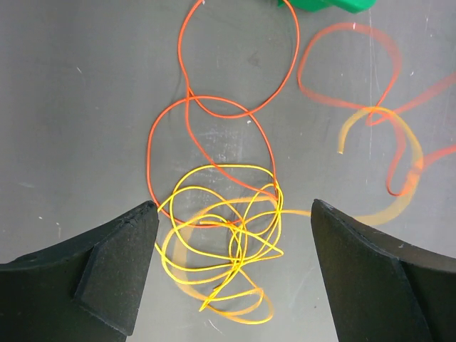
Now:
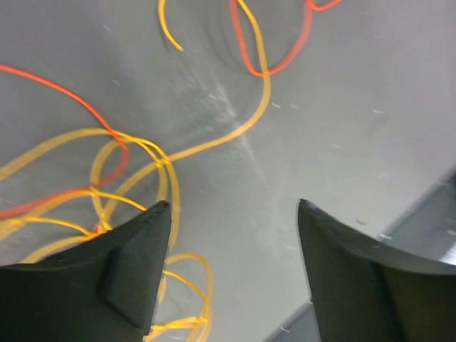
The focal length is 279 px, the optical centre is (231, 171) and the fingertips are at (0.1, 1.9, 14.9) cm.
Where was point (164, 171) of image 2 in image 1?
[275, 217]
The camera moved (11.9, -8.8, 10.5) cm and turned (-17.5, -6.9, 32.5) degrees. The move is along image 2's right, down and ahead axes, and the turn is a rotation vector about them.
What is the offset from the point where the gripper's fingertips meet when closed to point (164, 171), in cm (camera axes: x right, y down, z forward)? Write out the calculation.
In image 1: (275, 217)
Lens distortion: small
Corrected for the turn = (275, 217) rotated by (17.5, 6.9, -32.5) degrees = (304, 94)
Parallax in x = 304 - 164 = 140 px
Pixels from centre = 304 - 231 = 73 px
Depth = (focal length * move right - pixels from centre * move ahead) / parallax = (279 * 11.9 - 73 * 10.5) / 140 = (3320.1 - 766.5) / 140 = 2553.6 / 140 = 18.2 cm
Right of the camera = (x - centre x) * depth / focal length = (164 - 231) * 18.2 / 279 = -4.4 cm
Down from the camera = (y - centre y) * depth / focal length = (171 - 171) * 18.2 / 279 = 0.0 cm
From the fingertips = (right, down, depth) - fingertips = (-4.4, 0.0, 18.2) - (0.1, 1.9, 14.9) = (-4.5, -1.9, 3.3) cm
Between the fingers? no
